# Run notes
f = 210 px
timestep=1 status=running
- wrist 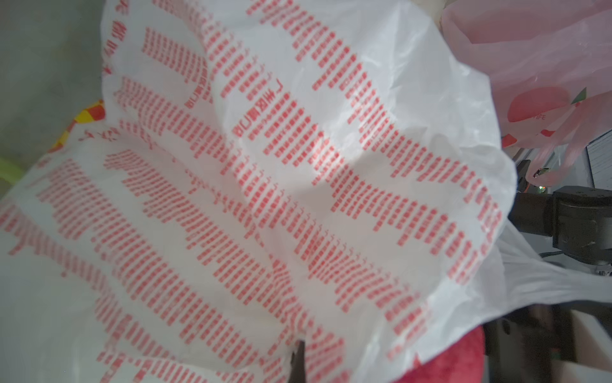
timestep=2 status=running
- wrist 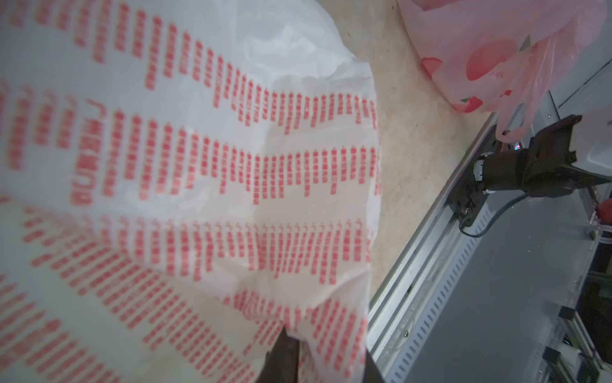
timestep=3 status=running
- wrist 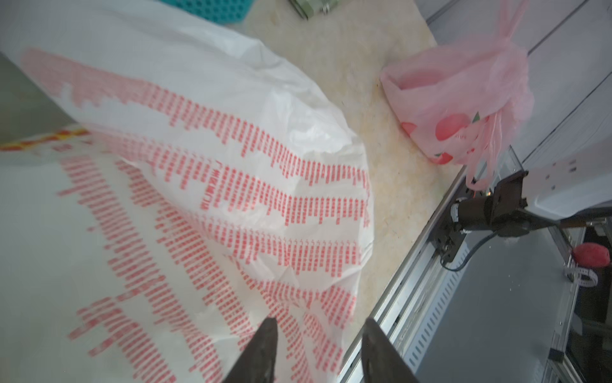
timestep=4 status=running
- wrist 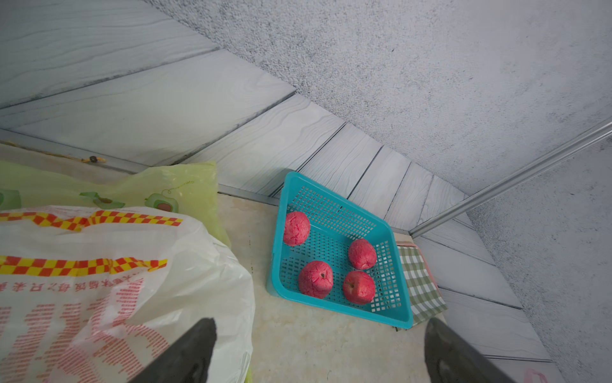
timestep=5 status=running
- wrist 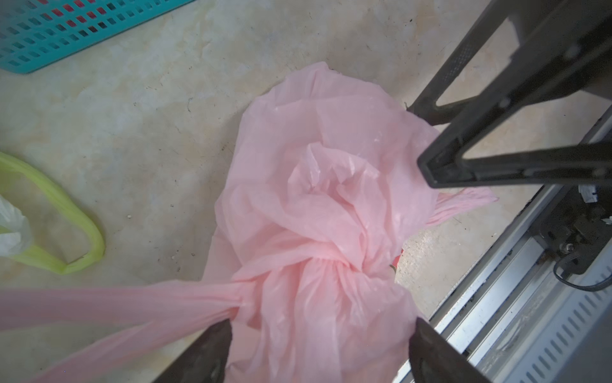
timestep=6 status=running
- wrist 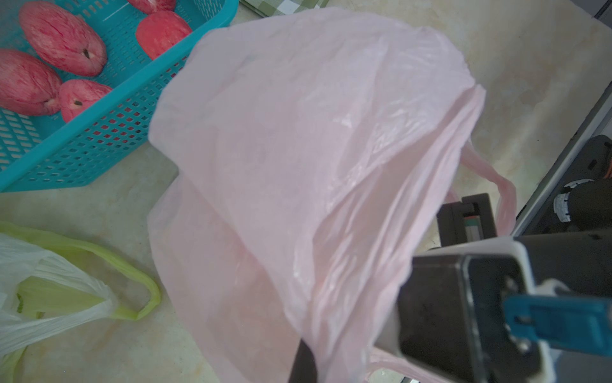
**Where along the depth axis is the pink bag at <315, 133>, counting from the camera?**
Approximately 2.7 in.

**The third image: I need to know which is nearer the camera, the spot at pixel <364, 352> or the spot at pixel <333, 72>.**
It looks like the spot at pixel <364, 352> is nearer.

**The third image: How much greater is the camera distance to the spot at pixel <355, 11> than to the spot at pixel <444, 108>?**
Approximately 2.6 in.

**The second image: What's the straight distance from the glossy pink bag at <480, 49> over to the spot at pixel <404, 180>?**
About 6.9 in, straight-line.

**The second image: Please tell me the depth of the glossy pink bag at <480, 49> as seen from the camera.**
Somewhere near 10.7 in.

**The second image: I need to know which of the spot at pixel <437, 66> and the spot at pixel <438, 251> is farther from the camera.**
Looks like the spot at pixel <438, 251>.

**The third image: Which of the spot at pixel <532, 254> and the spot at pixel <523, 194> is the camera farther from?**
The spot at pixel <532, 254> is further away.

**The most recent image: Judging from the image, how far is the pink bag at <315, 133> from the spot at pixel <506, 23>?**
Looks like 17.9 in.

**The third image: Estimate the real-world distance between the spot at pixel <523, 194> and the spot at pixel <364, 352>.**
Somewhere around 14.3 in.

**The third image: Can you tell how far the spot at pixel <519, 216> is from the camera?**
12.6 in from the camera.

